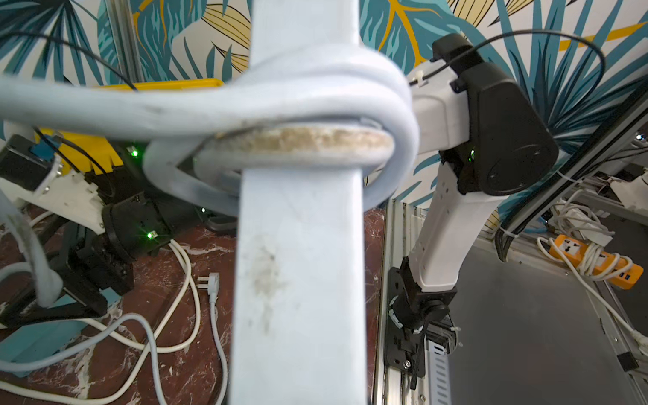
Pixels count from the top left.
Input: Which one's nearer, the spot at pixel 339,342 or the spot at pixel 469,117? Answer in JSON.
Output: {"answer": "spot at pixel 339,342"}
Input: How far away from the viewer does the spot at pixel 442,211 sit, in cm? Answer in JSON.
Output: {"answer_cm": 36.0}
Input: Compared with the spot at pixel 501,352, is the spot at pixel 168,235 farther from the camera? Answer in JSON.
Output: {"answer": false}
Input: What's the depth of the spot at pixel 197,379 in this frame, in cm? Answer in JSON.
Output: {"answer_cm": 40.0}
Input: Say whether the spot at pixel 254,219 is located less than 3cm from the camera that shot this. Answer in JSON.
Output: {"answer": false}
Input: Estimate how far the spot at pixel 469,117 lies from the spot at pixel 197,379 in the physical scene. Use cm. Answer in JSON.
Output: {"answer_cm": 46.3}
